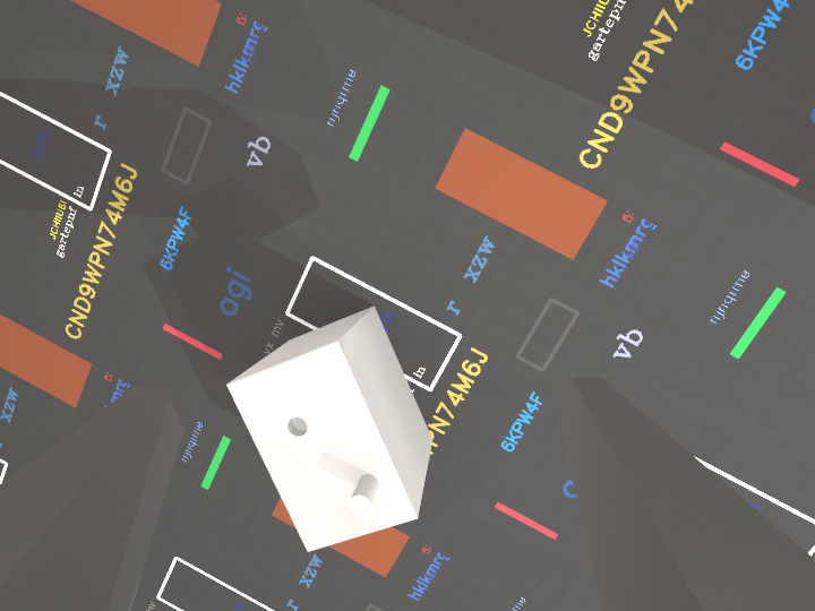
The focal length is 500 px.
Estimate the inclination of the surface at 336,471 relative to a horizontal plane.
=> about 0 degrees
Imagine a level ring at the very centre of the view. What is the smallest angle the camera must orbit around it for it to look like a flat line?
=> about 77 degrees
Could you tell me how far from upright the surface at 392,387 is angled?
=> about 0 degrees
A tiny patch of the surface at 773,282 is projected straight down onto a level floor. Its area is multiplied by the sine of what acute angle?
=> about 90 degrees
